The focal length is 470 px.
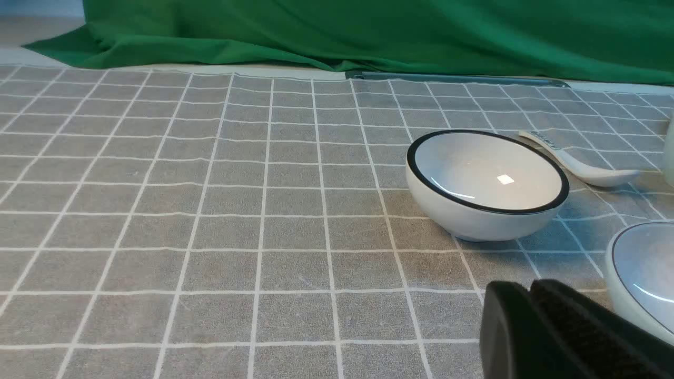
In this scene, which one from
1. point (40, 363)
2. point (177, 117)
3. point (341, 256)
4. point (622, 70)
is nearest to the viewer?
point (40, 363)

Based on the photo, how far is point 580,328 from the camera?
3.67 inches

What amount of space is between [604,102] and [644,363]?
1.988ft

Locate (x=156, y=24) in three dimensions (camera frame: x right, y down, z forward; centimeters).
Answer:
(-22.0, -20.7, 57.9)

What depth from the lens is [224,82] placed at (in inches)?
21.78

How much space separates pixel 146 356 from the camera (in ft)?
0.841

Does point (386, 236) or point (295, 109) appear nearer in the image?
point (386, 236)

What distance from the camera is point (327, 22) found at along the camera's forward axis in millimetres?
595

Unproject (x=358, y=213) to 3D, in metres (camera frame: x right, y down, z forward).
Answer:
(0.016, 0.014, 0.372)

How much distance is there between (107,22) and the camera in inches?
22.59

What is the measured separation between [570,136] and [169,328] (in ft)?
1.453

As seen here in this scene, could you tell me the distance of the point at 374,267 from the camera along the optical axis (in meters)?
0.324

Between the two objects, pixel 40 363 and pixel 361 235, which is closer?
pixel 40 363

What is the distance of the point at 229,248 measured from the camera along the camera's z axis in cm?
32.8

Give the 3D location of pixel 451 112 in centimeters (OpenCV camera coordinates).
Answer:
(12.7, -9.3, 53.5)

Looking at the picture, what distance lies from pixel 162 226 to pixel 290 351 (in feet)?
0.462

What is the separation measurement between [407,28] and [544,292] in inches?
21.67

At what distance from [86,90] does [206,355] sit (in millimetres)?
373

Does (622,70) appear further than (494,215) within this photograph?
Yes

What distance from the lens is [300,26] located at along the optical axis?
1.951 feet

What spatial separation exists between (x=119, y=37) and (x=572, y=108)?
1.781 ft

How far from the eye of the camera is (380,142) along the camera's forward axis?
0.469m

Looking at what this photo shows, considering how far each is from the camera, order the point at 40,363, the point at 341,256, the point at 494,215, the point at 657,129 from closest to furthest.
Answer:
1. the point at 40,363
2. the point at 494,215
3. the point at 341,256
4. the point at 657,129
